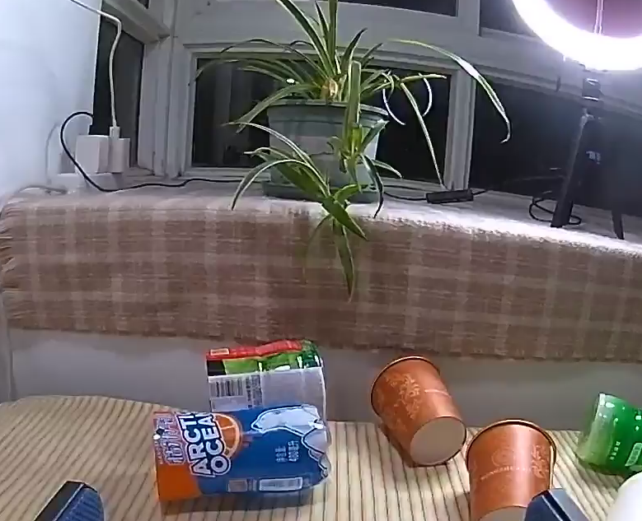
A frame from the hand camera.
proximity winner the surface at (75, 179) vs the surface at (483, 116)	the surface at (75, 179)
larger camera distance the surface at (426, 186) or the surface at (30, 408)	the surface at (426, 186)
camera range to the surface at (15, 502)	0.29 m
camera depth of the surface at (286, 243)	0.47 m
